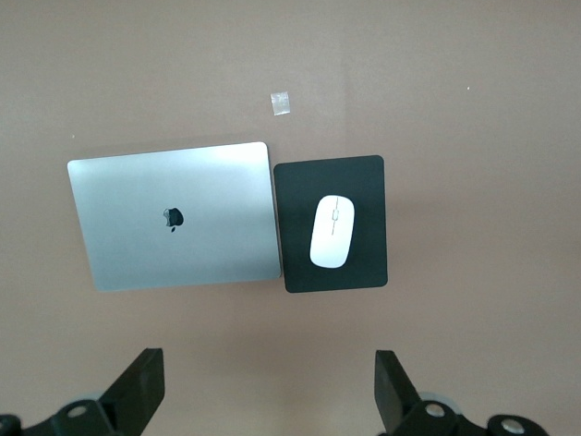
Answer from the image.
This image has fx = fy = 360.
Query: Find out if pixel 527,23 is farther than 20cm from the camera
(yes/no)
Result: yes
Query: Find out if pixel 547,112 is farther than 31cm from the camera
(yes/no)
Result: yes
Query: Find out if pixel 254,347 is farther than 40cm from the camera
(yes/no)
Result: yes
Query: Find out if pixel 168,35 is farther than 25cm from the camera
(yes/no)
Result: yes
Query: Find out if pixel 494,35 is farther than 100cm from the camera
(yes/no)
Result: no
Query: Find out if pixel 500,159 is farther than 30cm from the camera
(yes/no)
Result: yes
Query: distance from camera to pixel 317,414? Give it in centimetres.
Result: 62.5cm
